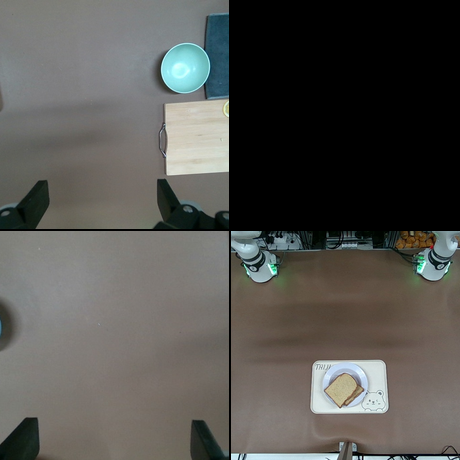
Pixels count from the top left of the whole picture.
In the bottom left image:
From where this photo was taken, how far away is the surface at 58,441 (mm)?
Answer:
approx. 679 mm
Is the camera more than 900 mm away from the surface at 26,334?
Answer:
no
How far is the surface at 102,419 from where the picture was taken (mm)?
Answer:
approx. 657 mm
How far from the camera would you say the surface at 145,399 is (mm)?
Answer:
approx. 637 mm
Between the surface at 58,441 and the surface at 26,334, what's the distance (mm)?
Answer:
approx. 284 mm
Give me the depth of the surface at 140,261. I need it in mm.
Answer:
approx. 575 mm
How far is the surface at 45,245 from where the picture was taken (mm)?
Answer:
approx. 587 mm
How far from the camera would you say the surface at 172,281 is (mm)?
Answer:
approx. 577 mm
